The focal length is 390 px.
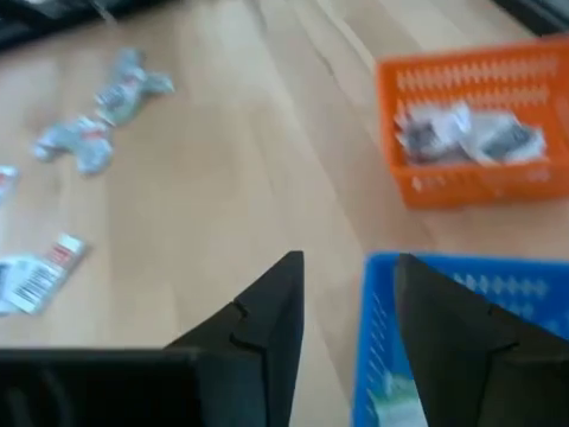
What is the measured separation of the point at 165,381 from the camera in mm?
36

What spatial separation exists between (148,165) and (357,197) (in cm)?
19.6

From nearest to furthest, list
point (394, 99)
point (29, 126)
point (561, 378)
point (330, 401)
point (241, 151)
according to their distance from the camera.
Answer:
point (561, 378), point (330, 401), point (394, 99), point (241, 151), point (29, 126)

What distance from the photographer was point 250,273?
0.919ft

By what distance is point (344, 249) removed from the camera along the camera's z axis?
0.894ft

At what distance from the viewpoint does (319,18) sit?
427 mm

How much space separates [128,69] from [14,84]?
6.33 inches

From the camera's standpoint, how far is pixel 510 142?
253 mm

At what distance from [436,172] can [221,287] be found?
0.166m

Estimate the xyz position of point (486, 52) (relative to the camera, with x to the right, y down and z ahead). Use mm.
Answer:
(149, -118, 273)

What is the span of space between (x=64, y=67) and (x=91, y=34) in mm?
64

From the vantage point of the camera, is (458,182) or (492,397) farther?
(458,182)

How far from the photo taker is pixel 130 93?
16.60 inches

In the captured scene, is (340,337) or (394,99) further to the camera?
(394,99)

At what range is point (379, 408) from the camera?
0.191 meters

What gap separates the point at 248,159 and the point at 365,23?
206 millimetres

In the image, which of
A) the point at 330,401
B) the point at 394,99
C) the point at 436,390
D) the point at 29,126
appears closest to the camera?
the point at 436,390

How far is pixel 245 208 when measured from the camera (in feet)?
1.022

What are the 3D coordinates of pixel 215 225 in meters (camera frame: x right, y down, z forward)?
(-0.054, 0.010, 0.310)

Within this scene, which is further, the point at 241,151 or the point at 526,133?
the point at 241,151

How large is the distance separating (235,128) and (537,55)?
0.252m

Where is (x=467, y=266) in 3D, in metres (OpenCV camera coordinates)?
(0.094, 0.027, 0.191)

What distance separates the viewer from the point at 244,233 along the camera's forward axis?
0.982 ft
